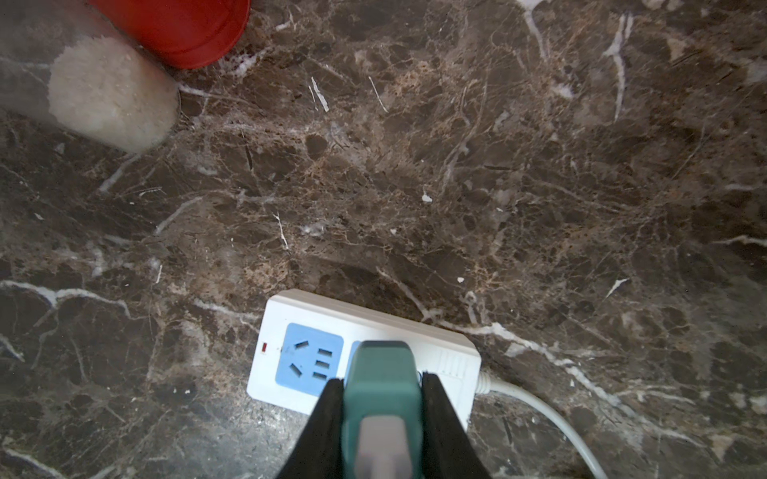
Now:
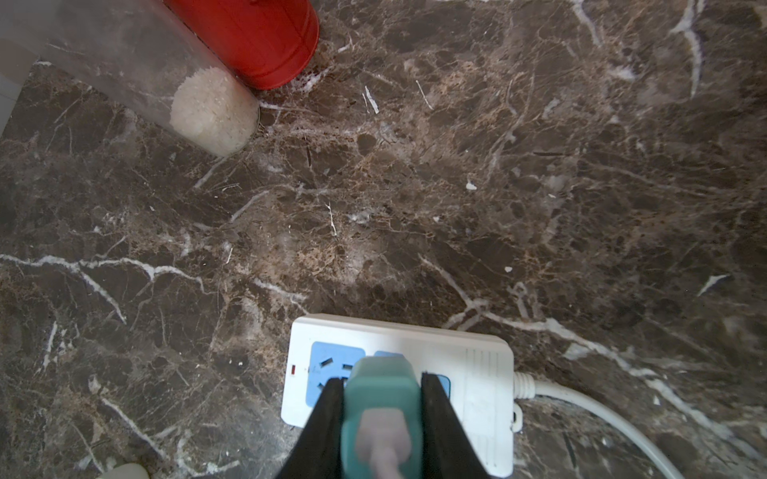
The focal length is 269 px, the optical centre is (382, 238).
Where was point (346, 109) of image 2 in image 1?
[290, 104]
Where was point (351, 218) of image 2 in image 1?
[304, 230]
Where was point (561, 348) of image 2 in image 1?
[503, 347]
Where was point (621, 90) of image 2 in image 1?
[561, 108]
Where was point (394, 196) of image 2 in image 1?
[349, 206]
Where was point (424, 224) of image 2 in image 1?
[381, 236]
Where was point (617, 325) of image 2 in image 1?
[547, 325]
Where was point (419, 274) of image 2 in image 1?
[377, 287]
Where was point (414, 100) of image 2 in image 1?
[367, 99]
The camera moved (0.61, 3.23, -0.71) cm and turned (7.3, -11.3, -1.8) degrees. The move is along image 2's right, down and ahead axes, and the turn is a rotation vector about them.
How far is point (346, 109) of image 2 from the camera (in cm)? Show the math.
Match in image 1: (290, 104)
Lens distortion: small, but non-square pixels can throw off triangulation
Depth by eye ≈ 22.1 cm
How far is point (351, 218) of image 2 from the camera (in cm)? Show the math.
Match in image 1: (304, 230)
Lens distortion: small
Corrected for the turn = (304, 230) rotated by (-7.3, 11.3, 1.8) degrees = (359, 263)
Shift in y = 263 - 218 = 45 px
Pixels from centre = 263 - 238 = 25 px
Depth = (focal length * move down - pixels from centre * move ahead) / shift = (269 * 3.23 - 25 * (-0.71)) / 45 = (868.87 - (-17.75)) / 45 = 886.62 / 45 = 19.7 cm
